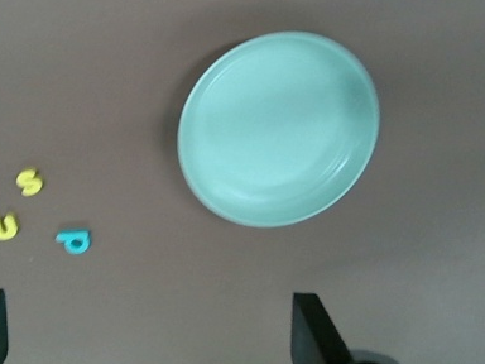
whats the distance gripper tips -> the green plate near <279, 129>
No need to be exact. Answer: 35 centimetres away.
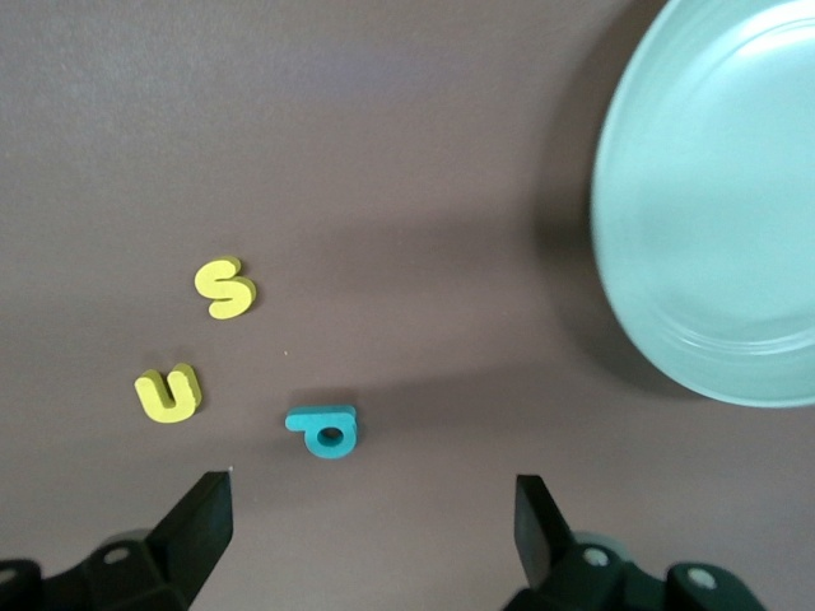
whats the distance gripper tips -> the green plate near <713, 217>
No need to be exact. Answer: 18 centimetres away.
